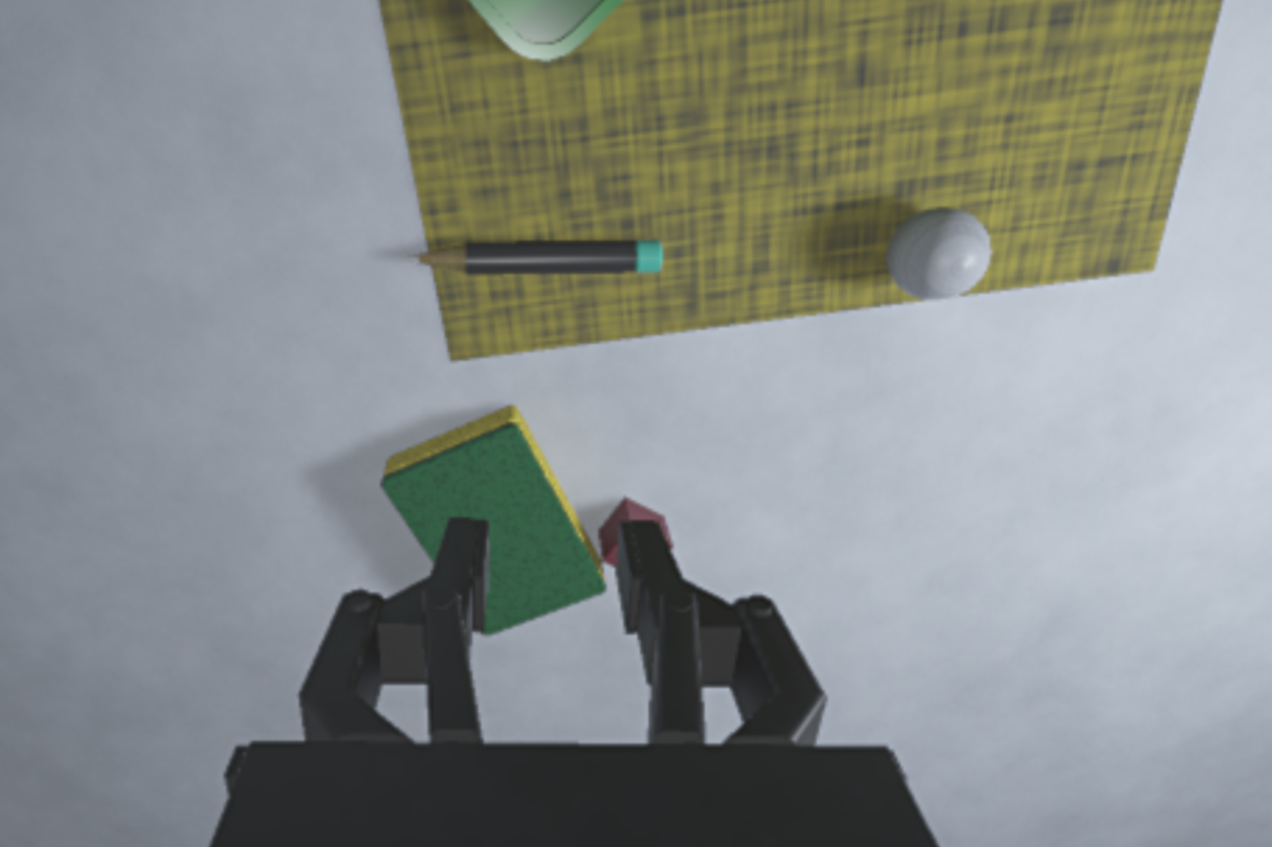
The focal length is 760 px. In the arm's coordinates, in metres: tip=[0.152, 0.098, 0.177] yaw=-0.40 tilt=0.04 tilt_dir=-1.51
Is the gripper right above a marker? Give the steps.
Marker: at (546, 258)
Going straight down, the gripper lands at: (531, 270)
Error right in the picture ≈ 0.006 m
Error up in the picture ≈ 0.010 m
Picture right, in the arm's axes = (cos(yaw), sin(yaw)) = (cos(-0.40), sin(-0.40)) = (0.921, -0.389)
Picture up, in the arm's axes = (-sin(yaw), cos(yaw)) = (0.389, 0.921)
Move = error right × picture right + error up × picture up = 0.006 × (0.921, -0.389) + 0.010 × (0.389, 0.921) = (0.009, 0.007) m
Target = tip + move = (0.152, 0.098) + (0.009, 0.007) = (0.161, 0.105) m
Length of the move = √(0.009² + 0.007²) = 0.011 m
Lined up (within 0.02 m)? 0.011 < 0.02, so yes
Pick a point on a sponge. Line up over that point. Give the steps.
Sponge: at (518, 507)
Going straight down, the gripper lands at: (531, 270)
Error right in the picture ≈ -0.004 m
Error up in the picture ≈ -0.114 m
Picture right, in the arm's axes = (cos(yaw), sin(yaw)) = (cos(-0.40), sin(-0.40)) = (0.921, -0.389)
Picture up, in the arm's axes = (-sin(yaw), cos(yaw)) = (0.389, 0.921)
Move = error right × picture right + error up × picture up = -0.004 × (0.921, -0.389) + (-0.114) × (0.389, 0.921) = (-0.048, -0.103) m
Target = tip + move = (0.152, 0.098) + (-0.048, -0.103) = (0.104, -0.005) m
Length of the move = √((-0.048)² + (-0.103)²) = 0.114 m
Already lined up (within 0.02 m)? 0.114 ≥ 0.02, so no
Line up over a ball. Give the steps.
Ball: at (937, 252)
Going straight down, the gripper lands at: (531, 270)
Error right in the picture ≈ 0.166 m
Error up in the picture ≈ 0.023 m
Picture right, in the arm's axes = (cos(yaw), sin(yaw)) = (cos(-0.40), sin(-0.40)) = (0.921, -0.389)
Picture up, in the arm's axes = (-sin(yaw), cos(yaw)) = (0.389, 0.921)
Move = error right × picture right + error up × picture up = 0.166 × (0.921, -0.389) + 0.023 × (0.389, 0.921) = (0.162, -0.043) m
Target = tip + move = (0.152, 0.098) + (0.162, -0.043) = (0.314, 0.055) m
Length of the move = √(0.162² + (-0.043)²) = 0.168 m
Already lined up (within 0.02 m)? 0.168 ≥ 0.02, so no
